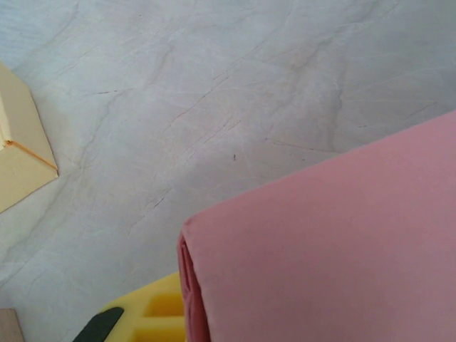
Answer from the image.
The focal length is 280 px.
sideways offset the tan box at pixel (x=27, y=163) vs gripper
13.1 centimetres to the left
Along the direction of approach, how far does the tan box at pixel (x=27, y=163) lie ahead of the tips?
10.0 centimetres
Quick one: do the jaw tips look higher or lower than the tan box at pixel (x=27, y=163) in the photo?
lower
